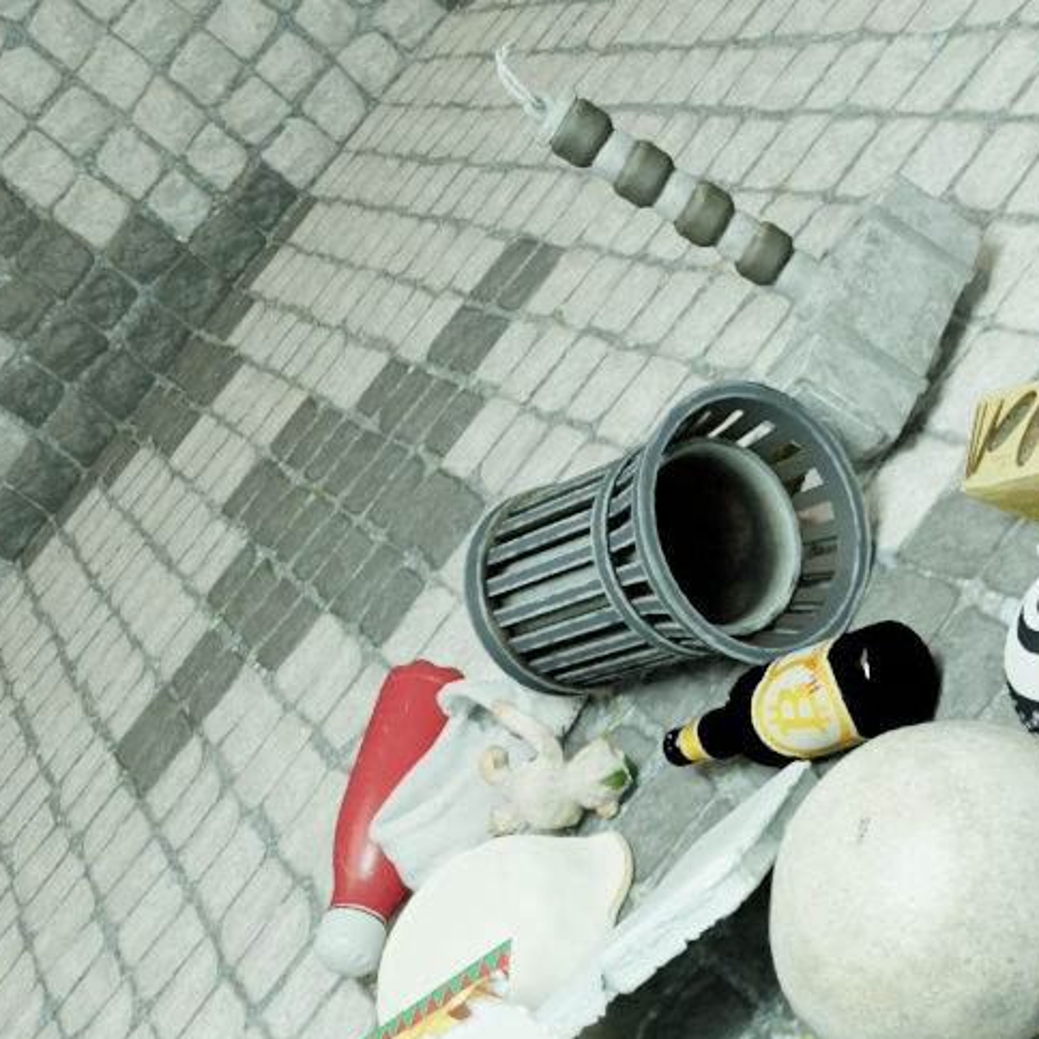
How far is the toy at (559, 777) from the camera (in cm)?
123.0
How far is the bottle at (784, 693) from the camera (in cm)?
109.6
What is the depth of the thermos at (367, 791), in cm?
135.5
